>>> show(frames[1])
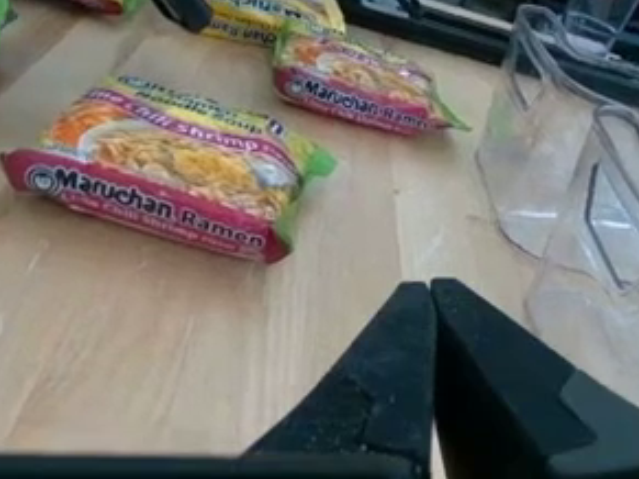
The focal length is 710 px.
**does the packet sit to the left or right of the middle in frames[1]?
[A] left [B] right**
[A]

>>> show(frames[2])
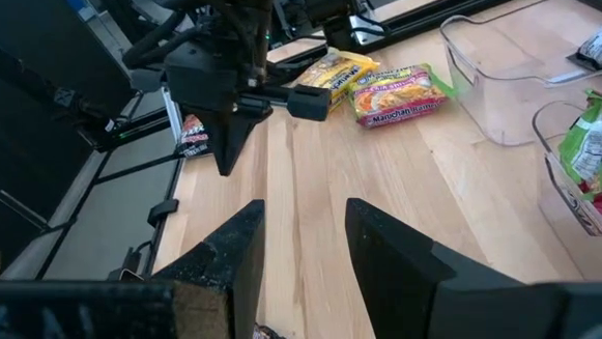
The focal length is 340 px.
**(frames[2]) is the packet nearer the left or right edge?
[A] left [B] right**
[B]

